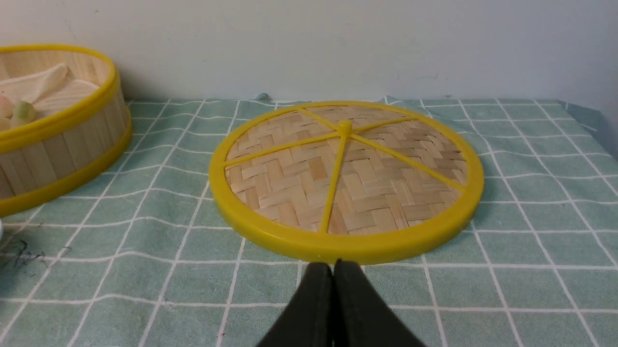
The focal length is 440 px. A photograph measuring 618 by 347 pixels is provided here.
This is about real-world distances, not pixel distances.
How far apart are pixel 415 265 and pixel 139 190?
10.36 inches

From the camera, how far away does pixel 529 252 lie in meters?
0.35

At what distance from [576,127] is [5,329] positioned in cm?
57.9

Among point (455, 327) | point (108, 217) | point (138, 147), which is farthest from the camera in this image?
point (138, 147)

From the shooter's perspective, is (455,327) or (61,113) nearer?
(455,327)

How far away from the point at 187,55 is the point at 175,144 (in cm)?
13.5

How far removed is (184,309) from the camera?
30.3 cm

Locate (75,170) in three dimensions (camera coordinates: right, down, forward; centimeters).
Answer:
(-22.9, -1.0, 41.6)

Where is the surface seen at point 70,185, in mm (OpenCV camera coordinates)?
(-234, 4, 415)

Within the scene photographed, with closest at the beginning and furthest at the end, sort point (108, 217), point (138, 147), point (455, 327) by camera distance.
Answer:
point (455, 327) < point (108, 217) < point (138, 147)

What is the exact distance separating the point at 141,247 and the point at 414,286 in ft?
0.71

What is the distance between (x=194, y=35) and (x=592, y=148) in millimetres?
473

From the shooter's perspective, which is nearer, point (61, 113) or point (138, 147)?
point (61, 113)

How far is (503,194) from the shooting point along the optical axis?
0.41 m

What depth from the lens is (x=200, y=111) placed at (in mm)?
553

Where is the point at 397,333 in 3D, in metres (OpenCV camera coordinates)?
(0.014, 0.028, 0.080)

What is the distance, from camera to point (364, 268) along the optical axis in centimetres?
33.5

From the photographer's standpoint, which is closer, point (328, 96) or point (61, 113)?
point (61, 113)

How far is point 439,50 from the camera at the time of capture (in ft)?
1.77

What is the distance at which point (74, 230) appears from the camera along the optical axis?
371 millimetres

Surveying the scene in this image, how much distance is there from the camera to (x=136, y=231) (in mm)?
369

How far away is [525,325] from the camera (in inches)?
11.61

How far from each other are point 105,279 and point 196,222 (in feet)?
0.27
